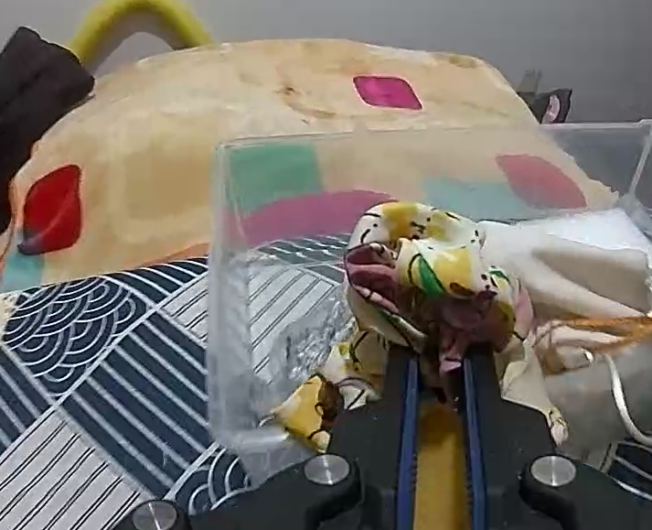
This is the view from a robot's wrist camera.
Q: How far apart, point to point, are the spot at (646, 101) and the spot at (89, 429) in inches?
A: 93.1
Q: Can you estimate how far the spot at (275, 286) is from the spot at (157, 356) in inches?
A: 2.9
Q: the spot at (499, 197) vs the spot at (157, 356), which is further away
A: spot at (499, 197)
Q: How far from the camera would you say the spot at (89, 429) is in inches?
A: 9.1
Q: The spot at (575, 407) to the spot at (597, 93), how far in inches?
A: 82.0
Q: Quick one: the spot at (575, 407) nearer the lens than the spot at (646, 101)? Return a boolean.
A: true
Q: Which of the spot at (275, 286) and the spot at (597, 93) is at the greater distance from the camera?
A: spot at (597, 93)
